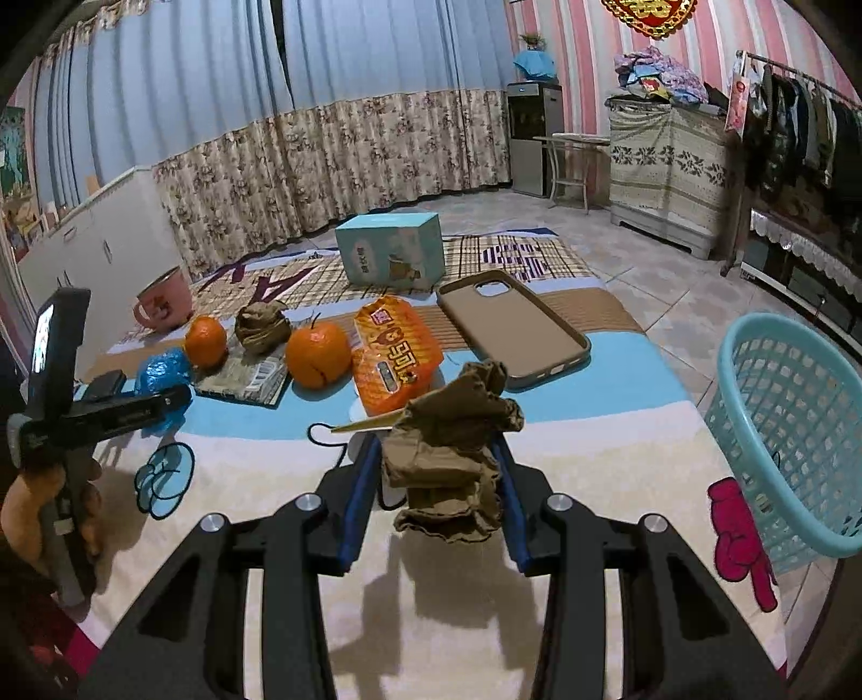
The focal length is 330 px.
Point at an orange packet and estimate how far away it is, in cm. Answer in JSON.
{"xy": [396, 351], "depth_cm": 23.7}
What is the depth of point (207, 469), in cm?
18.2
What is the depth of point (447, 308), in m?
0.29
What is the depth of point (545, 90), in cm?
192.2
